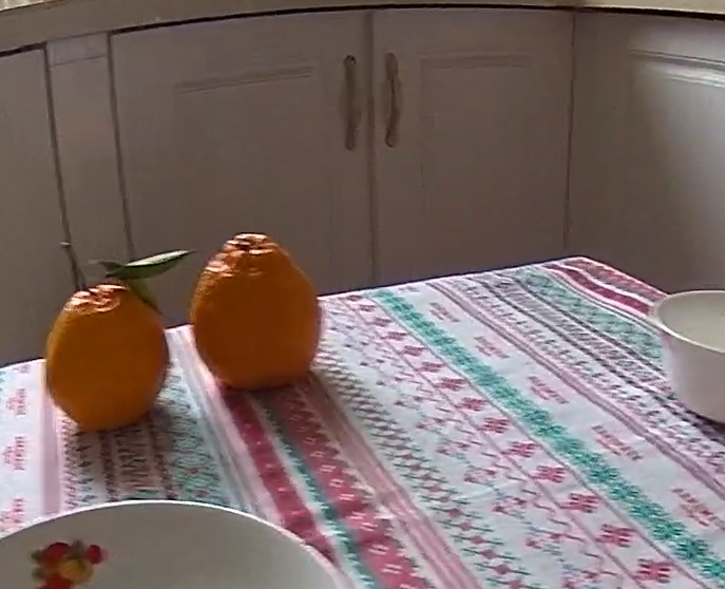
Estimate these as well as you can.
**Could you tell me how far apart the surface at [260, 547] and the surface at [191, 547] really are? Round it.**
3 cm.

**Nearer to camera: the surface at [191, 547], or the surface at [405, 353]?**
The surface at [191, 547].

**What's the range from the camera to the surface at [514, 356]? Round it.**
51 cm.

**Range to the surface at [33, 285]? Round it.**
104 cm.

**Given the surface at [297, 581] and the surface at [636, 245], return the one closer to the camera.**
The surface at [297, 581].

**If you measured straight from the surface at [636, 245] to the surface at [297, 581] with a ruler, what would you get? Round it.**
110 cm.

